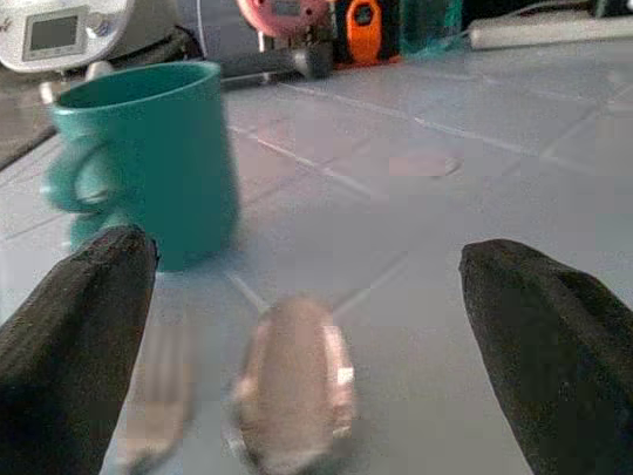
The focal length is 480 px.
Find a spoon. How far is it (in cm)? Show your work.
Position in the image: (293, 391)
Endpoints: (233, 390), (354, 418)
Apparent span = sqrt((354 - 233)^2 + (418 - 390)^2) = 124 px
Physical span ≈ 4.4 cm
Depth = focal length * physical span / apparent span = 480 * 4.4 / 124 = 17.0 cm
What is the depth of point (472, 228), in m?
0.247
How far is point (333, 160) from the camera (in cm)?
34.3
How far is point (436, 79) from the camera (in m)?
0.477
